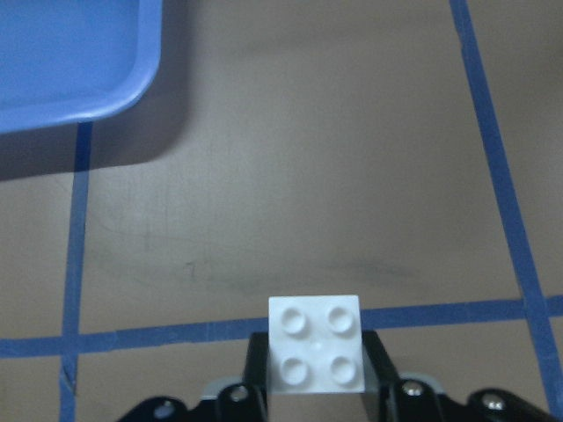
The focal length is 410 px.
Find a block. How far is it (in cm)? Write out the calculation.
Location: (315, 330)
Edges: (315, 296), (317, 392)
Apparent span = √((317 − 315)² + (392 − 296)²) = 96 px
True span ≈ 3.1 cm
Distance = focal length × true span / apparent span = 410 × 3.1 / 96 = 13.2 cm
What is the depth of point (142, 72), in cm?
22.4
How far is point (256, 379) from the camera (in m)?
0.123
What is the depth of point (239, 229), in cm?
22.6
